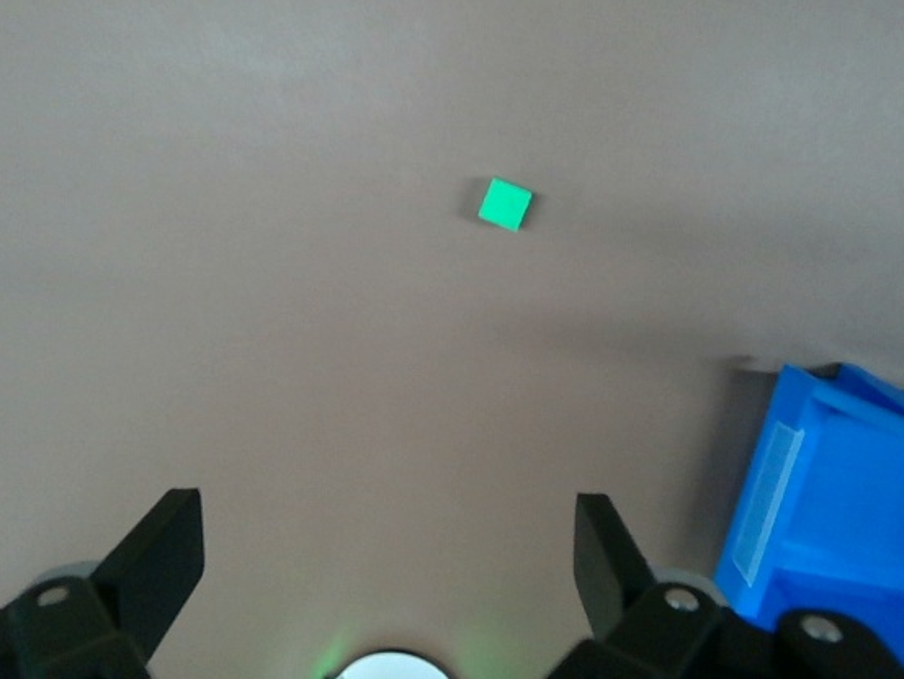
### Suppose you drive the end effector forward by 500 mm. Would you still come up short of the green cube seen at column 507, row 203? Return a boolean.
false

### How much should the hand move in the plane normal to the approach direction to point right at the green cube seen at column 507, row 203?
77 mm to the right, 106 mm up

